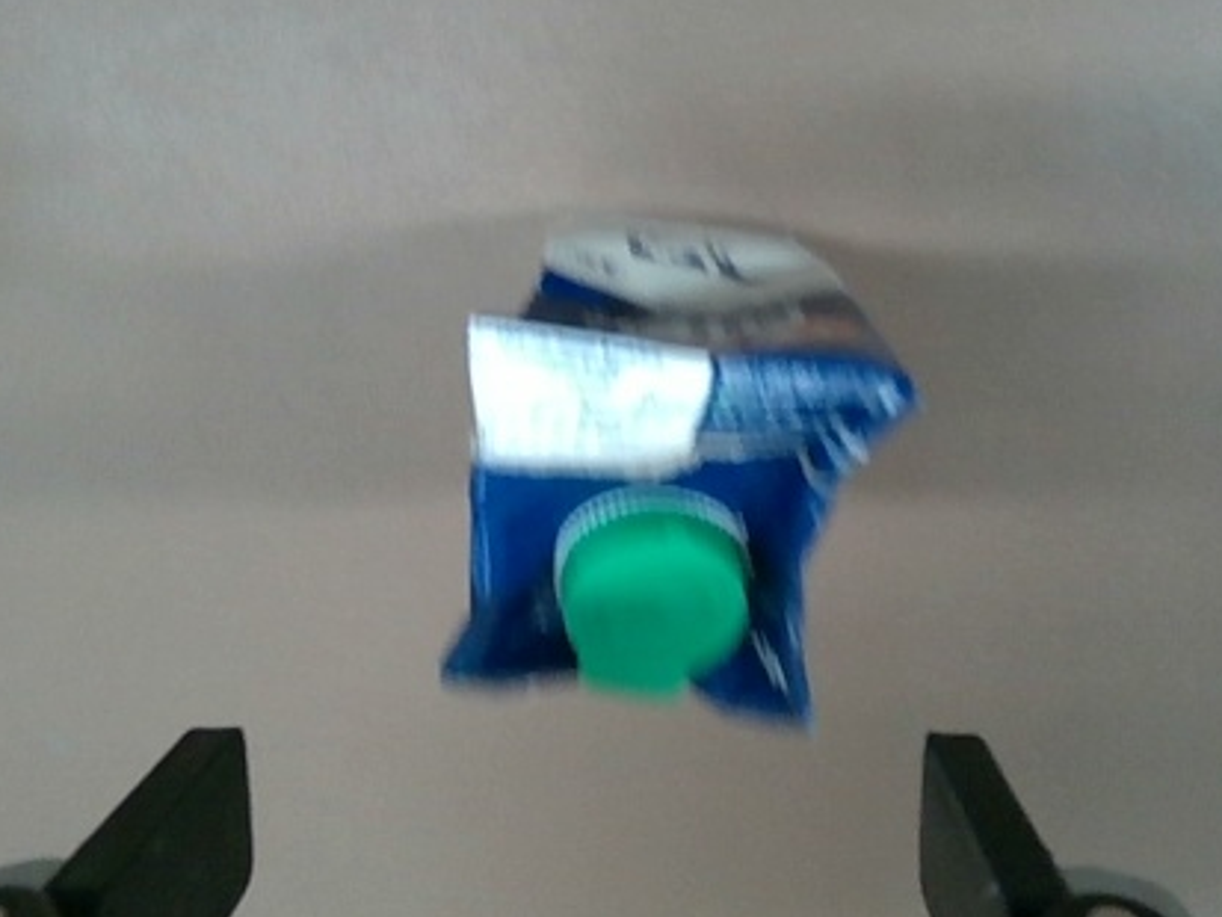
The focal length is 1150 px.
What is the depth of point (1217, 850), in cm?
41.7
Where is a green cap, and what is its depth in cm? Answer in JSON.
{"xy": [652, 560], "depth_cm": 17.9}
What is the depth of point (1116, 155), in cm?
35.9
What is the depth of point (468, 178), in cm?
36.2
